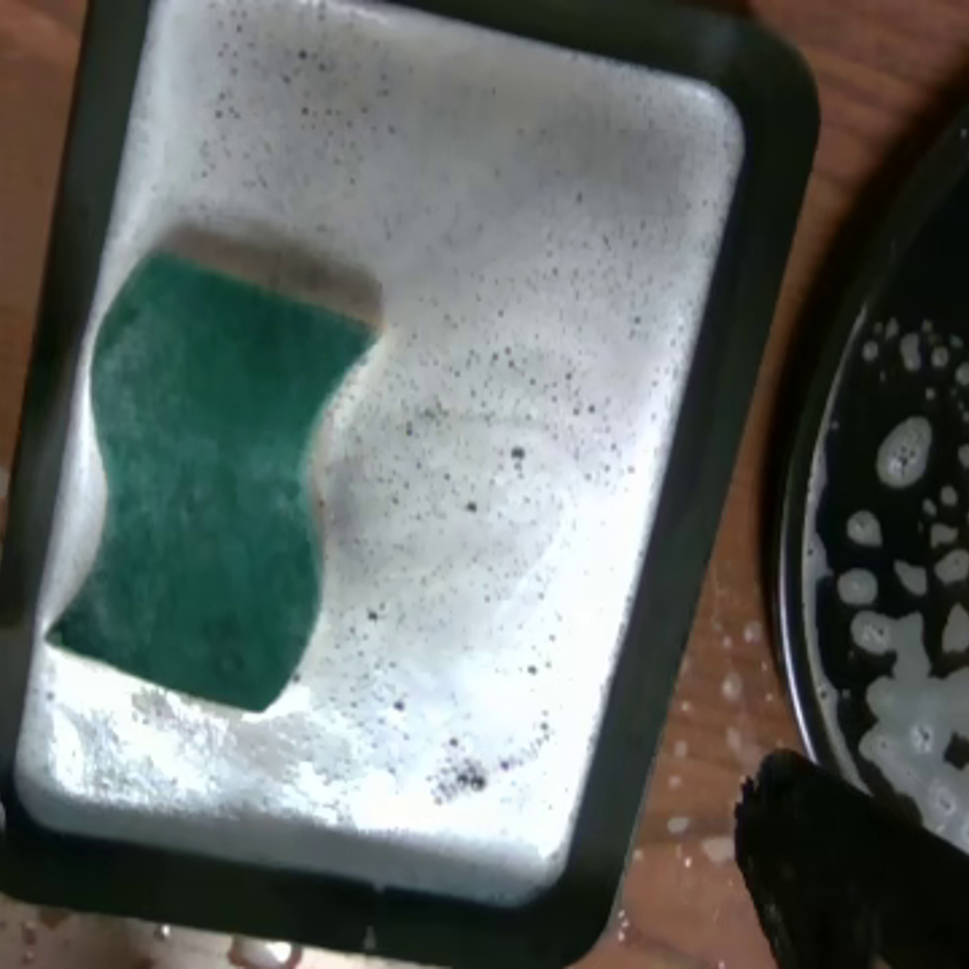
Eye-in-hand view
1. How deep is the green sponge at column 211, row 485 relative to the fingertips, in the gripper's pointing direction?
Roughly 14.2 centimeters.
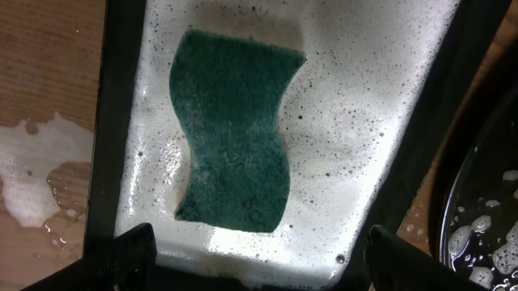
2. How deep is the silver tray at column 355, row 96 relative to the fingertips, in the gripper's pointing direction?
Roughly 9.7 centimeters.
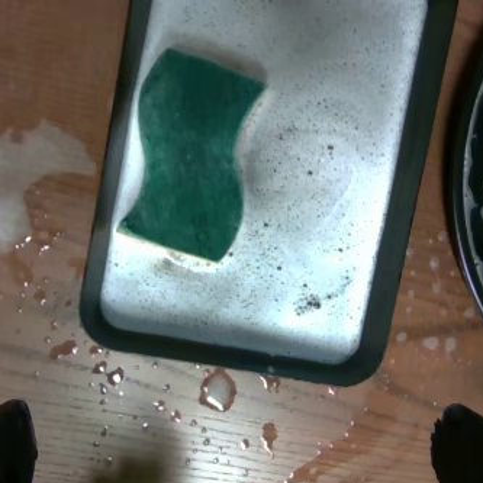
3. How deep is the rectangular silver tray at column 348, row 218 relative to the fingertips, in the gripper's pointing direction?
Roughly 22.2 centimeters.
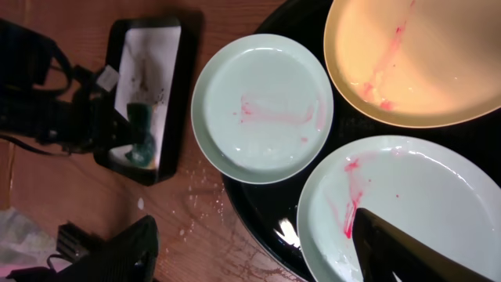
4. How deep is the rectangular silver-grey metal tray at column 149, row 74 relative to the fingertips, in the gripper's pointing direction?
Roughly 38.2 centimeters.
